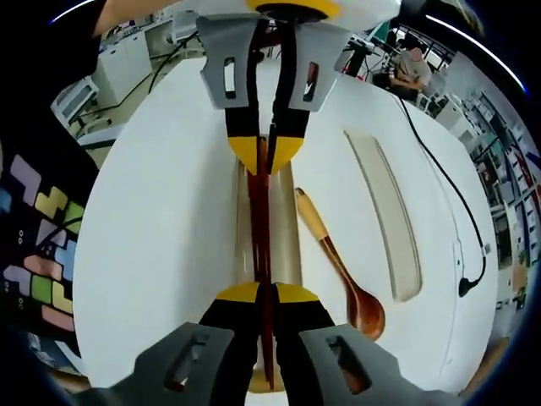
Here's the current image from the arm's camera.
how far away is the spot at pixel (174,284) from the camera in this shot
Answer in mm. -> It's roughly 129 millimeters from the lens.
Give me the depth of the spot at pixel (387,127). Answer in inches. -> 10.4 inches, roughly.
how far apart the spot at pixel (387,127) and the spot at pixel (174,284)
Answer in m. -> Somewhere around 0.403 meters.
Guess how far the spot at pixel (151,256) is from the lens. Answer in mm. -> Roughly 136 millimeters from the viewpoint.
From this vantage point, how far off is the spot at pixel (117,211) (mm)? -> 147 millimeters from the camera.
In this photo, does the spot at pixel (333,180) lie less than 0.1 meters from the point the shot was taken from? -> no
